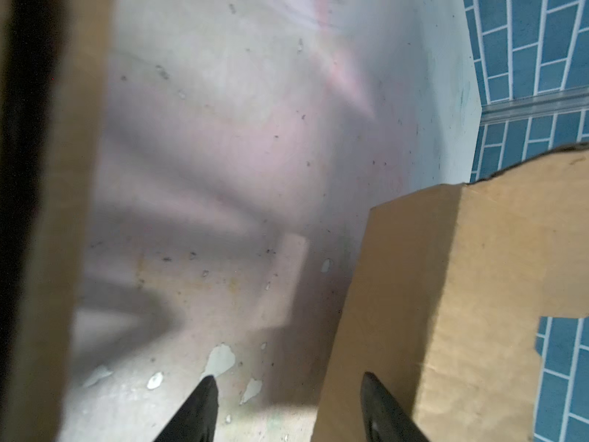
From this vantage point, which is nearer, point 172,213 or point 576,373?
point 172,213

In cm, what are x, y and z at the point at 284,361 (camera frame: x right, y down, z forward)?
(-0.7, 9.1, 16.5)

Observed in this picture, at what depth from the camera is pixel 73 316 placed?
0.268ft

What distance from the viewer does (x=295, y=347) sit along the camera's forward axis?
17.2cm

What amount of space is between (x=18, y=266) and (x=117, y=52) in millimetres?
73

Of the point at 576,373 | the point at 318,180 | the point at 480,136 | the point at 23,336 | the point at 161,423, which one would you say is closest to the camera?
the point at 23,336

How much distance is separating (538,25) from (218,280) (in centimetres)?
67.0

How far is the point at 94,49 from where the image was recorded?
0.278 ft

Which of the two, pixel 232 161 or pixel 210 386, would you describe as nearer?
pixel 210 386

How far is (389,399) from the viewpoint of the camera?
0.07 metres

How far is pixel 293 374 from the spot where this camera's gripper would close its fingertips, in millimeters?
96

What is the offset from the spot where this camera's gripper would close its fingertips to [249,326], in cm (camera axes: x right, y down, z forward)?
(-2.3, -0.1, 5.0)

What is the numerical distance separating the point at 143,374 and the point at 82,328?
0.03m

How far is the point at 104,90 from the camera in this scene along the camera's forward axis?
87 mm

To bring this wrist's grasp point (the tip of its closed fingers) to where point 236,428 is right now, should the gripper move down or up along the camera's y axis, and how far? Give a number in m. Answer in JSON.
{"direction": "down", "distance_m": 0.057}

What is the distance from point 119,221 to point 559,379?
79.0 cm

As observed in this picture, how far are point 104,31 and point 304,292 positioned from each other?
0.515 feet

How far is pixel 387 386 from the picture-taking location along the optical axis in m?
0.10

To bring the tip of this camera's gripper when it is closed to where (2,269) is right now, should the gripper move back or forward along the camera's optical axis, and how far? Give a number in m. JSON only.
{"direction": "back", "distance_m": 0.020}

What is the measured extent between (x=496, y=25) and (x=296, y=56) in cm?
53.9

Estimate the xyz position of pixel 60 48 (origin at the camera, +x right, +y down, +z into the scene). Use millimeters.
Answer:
(-72, -50, 79)

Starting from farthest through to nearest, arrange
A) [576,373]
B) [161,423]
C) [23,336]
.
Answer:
1. [576,373]
2. [161,423]
3. [23,336]

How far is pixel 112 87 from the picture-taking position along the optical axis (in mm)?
89

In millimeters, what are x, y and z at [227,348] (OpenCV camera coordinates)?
(-37, 65, 129)

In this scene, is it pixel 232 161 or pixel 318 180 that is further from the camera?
pixel 318 180

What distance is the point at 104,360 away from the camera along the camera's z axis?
0.09 meters

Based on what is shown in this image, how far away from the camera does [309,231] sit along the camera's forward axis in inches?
6.86
